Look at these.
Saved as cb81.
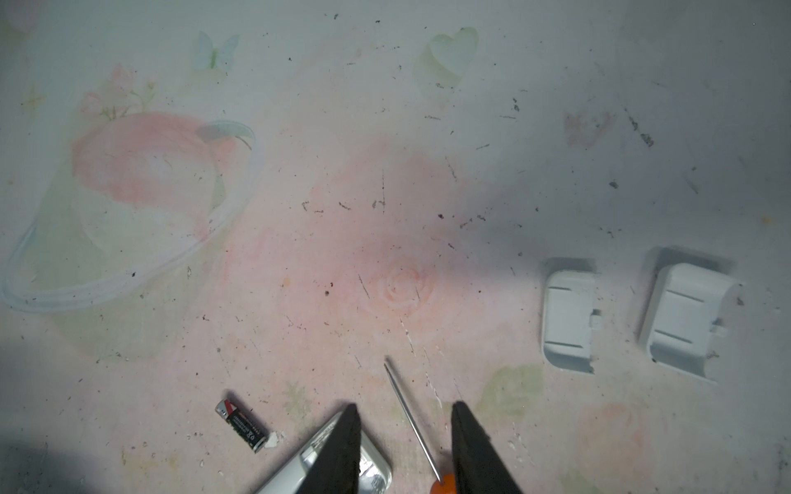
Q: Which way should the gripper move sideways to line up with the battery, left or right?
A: Left
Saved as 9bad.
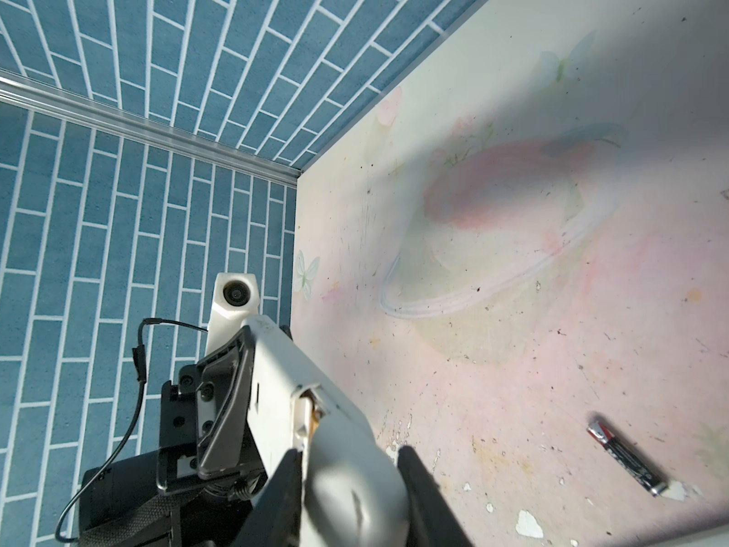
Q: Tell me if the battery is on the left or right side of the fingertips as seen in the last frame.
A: Right
